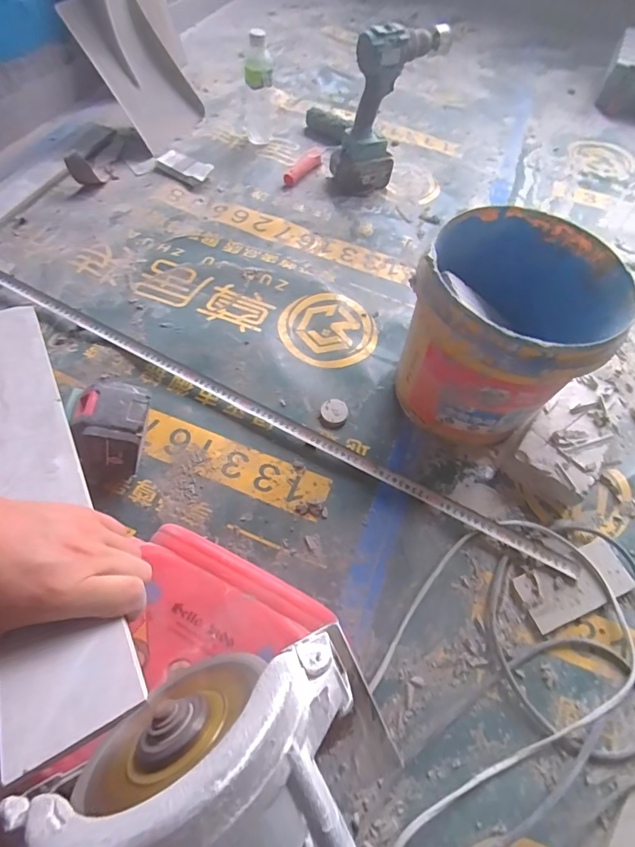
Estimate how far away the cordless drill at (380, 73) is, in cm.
90.6
